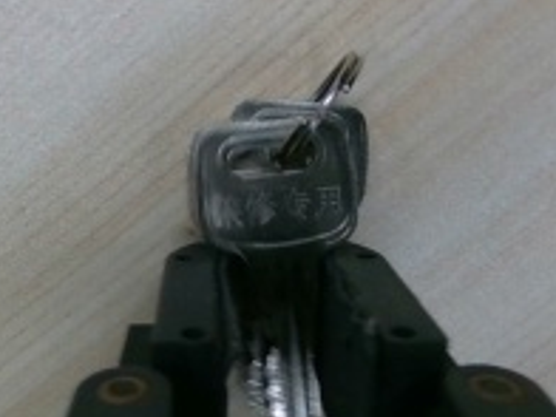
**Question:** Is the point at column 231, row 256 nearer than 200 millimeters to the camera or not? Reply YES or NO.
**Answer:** YES

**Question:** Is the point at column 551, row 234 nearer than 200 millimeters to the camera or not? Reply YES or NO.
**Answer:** YES

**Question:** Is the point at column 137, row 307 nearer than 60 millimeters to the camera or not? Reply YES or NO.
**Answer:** NO

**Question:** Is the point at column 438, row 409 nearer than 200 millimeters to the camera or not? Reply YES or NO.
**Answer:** YES

